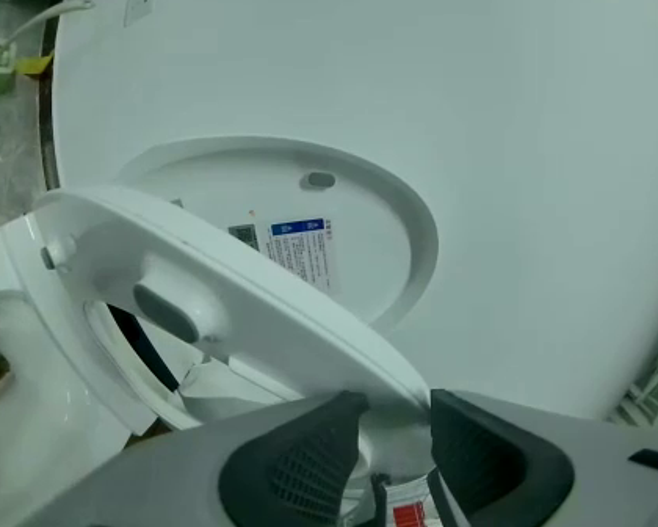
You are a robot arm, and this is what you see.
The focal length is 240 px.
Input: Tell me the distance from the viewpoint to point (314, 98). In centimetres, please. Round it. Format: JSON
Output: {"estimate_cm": 33}
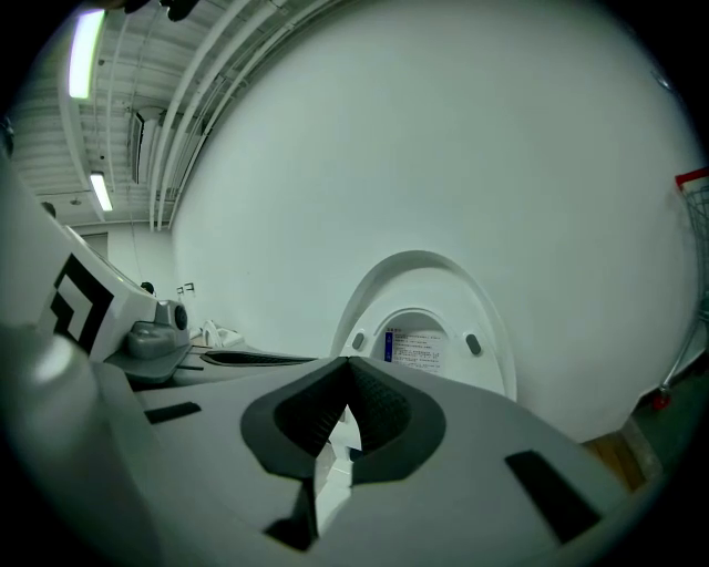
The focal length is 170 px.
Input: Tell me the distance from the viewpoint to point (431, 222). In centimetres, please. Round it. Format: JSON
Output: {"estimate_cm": 37}
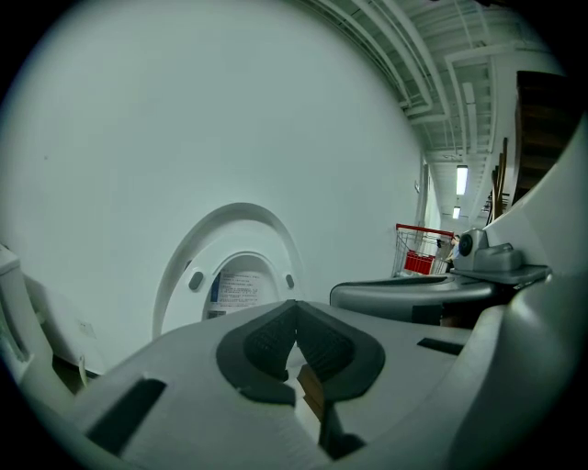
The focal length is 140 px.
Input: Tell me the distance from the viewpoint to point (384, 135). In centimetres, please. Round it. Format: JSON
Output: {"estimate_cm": 80}
